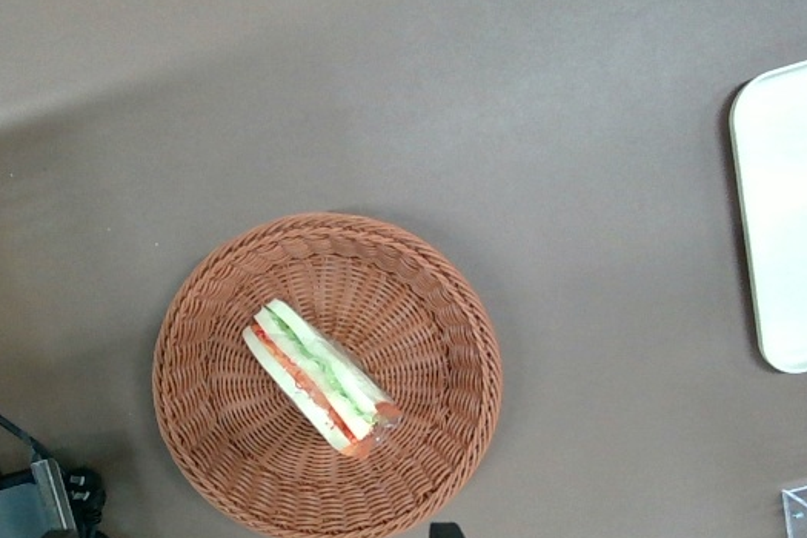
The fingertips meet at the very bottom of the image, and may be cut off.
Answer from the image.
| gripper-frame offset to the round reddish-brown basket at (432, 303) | 9.7 cm right, then 1.9 cm up, then 35.9 cm forward. |
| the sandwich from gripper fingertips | 28.9 cm. |
